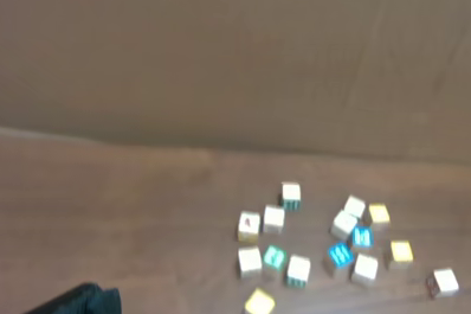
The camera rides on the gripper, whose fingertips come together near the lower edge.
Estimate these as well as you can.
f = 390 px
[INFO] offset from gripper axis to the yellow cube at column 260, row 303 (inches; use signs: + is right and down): -1.8, 12.5
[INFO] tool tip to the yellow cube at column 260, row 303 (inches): 17.7
